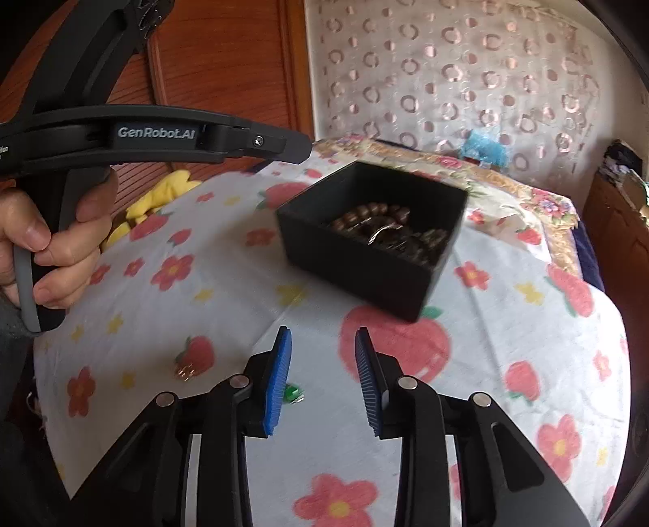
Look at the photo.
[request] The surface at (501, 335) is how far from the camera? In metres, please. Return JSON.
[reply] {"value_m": 0.153}
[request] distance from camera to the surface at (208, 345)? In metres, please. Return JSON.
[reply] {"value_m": 0.171}
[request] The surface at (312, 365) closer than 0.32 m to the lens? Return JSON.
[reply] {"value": true}
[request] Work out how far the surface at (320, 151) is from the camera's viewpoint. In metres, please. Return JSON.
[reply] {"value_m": 1.126}
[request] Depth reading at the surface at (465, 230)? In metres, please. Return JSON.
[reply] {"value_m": 0.246}
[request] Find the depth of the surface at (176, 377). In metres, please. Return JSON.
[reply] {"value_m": 0.151}
